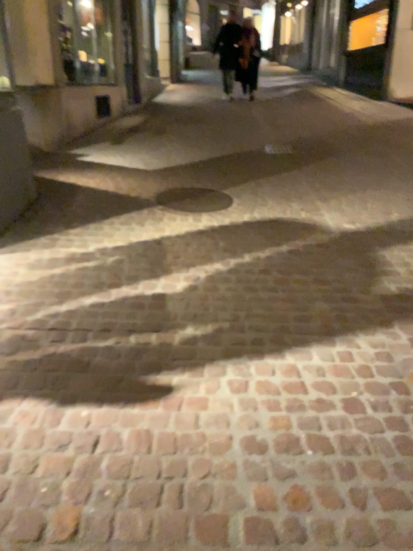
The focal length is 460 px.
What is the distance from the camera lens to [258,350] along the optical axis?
216 cm

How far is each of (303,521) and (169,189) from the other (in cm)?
334

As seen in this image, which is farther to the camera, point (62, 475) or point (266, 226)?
point (266, 226)

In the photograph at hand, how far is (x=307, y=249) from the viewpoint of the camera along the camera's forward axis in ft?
10.5

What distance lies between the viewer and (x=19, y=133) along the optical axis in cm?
355

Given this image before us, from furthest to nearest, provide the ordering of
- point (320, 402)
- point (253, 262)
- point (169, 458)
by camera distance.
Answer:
point (253, 262), point (320, 402), point (169, 458)

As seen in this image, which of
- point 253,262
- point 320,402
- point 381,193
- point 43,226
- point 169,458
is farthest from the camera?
point 381,193

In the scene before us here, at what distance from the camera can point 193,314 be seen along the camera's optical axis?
2438mm

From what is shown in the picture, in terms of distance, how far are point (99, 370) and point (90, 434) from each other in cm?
37

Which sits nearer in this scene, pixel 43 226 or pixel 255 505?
pixel 255 505

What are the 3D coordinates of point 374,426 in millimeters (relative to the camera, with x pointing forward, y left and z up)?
(1743, -638, -592)

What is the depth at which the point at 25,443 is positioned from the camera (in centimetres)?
163

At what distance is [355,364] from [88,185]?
3.09 m

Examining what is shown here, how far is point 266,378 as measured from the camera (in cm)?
198

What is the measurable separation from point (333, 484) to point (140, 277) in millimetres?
1642

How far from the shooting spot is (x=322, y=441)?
1674mm

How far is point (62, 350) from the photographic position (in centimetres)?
213

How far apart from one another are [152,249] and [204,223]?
0.63 metres

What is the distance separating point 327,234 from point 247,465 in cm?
225

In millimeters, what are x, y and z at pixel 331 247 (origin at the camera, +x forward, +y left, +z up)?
(3254, -887, 155)

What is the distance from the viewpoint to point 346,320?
2.40m

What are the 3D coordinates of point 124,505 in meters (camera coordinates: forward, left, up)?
(1.44, 0.25, -0.74)

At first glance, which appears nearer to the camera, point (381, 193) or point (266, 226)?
point (266, 226)
